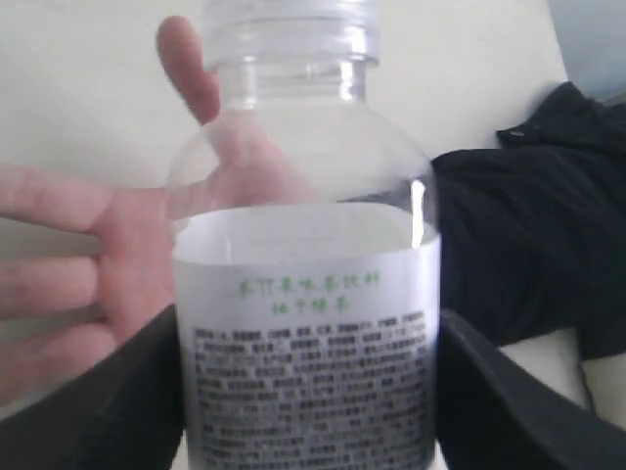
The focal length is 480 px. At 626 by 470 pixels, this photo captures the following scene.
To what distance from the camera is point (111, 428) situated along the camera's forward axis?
70 mm

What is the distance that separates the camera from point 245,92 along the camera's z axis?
0.337ft

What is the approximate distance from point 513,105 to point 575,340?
232 millimetres

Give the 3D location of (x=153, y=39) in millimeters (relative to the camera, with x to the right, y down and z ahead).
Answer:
(-85, -94, 262)

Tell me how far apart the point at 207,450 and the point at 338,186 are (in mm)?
56

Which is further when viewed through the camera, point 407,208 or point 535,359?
point 535,359

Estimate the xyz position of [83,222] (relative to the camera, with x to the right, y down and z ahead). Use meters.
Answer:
(-0.082, 0.003, 0.175)

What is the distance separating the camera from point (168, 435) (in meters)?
0.10

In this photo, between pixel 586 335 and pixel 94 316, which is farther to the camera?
pixel 586 335

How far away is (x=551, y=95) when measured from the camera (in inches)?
19.70

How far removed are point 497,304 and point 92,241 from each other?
21.6cm

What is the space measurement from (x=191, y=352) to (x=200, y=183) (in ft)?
0.11

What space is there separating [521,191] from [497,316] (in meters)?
0.08

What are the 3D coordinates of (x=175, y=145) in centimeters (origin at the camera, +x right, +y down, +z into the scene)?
(-7.1, -3.6, 25.3)

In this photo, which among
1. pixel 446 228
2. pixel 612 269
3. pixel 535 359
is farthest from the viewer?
pixel 535 359

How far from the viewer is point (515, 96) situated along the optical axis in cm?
49.8

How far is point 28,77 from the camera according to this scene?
8.58 inches

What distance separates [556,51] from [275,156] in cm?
60.9

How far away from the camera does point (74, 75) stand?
9.09 inches

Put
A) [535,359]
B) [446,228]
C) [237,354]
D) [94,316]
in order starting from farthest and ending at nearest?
[535,359], [446,228], [94,316], [237,354]

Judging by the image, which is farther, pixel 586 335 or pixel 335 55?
pixel 586 335

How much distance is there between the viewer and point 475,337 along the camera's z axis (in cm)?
10.1

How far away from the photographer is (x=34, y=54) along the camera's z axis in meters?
0.22
